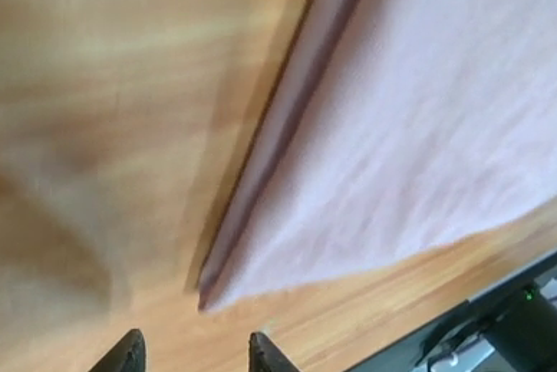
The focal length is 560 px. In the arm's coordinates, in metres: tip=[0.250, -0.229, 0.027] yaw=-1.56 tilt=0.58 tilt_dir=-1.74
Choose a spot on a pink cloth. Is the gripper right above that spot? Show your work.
Pink cloth: pixel (465, 72)
Going straight down, the gripper lands at: (156, 292)
Error right in the image ≈ 0.085 m
Error up in the image ≈ 0.049 m
Image right, in the arm's axes = (cos(yaw), sin(yaw)) = (cos(-1.56), sin(-1.56)) = (0.011, -1.000)
Image up, in the arm's axes = (-sin(yaw), cos(yaw)) = (1.000, 0.011)
Move = error right * image right + error up * image up = 0.085 * (0.011, -1.000) + 0.049 * (1.000, 0.011) = (0.050, -0.084) m
Target = tip + move = (0.250, -0.229) + (0.050, -0.084) = (0.300, -0.313) m
Distance to move = sqrt(0.050^2 + (-0.084)^2) = 0.098 m
Lined up (within 0.02 m)? 0.098 >= 0.02, so no
